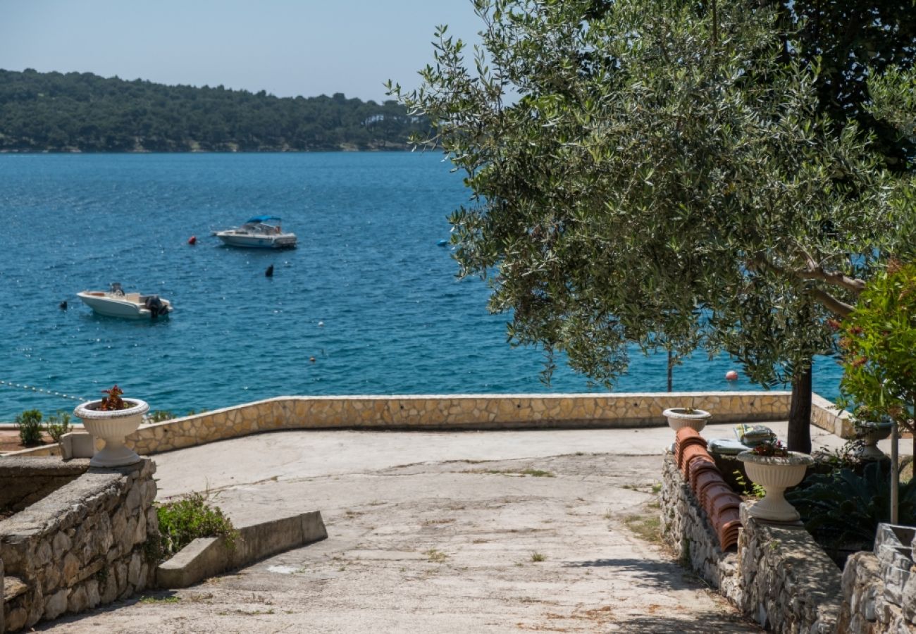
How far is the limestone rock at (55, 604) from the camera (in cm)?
863.3
